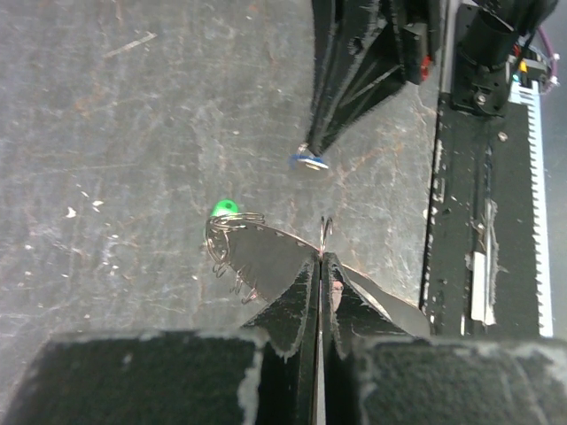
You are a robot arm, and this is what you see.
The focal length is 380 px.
What distance separates point (298, 145) from the camera?
Answer: Point (298, 145) sits about 43.1 cm away.
Point (165, 38) vs point (50, 288): how much deeper into the scene is the first?
Answer: By about 13.6 cm.
Tell me how far into the scene point (460, 72) sits, measured from the camera.
Answer: Looks like 46.9 cm.
What's the camera's distance to point (143, 139)?
Answer: The camera is 43.5 cm from point (143, 139).
Along the viewing direction, how far away is point (225, 200)?
Answer: Point (225, 200) sits about 39.9 cm away.
